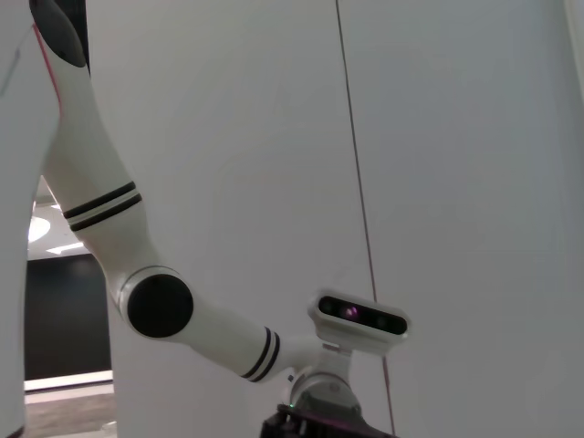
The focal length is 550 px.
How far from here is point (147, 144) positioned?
80.1 cm

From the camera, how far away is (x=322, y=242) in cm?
81.0

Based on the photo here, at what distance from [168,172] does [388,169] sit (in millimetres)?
323

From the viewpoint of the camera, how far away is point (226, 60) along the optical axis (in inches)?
32.46

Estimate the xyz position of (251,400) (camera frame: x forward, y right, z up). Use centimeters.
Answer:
(78.5, -6.6, -25.4)

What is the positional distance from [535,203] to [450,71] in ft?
0.773

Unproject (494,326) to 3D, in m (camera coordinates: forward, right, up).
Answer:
(0.821, 0.289, -0.156)

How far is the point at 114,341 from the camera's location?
30.49 inches

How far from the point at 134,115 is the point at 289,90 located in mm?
229

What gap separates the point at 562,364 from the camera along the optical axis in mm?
824

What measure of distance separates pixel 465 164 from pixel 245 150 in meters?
0.331

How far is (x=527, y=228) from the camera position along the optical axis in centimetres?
83.2

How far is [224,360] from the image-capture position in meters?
0.540

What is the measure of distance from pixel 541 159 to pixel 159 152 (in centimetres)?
56.9

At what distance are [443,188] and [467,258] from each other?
0.110 m

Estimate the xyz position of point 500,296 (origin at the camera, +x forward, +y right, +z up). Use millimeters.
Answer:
(824, 300, -112)

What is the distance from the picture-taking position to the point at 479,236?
82.7 cm

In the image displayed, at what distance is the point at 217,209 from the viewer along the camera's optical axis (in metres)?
0.802
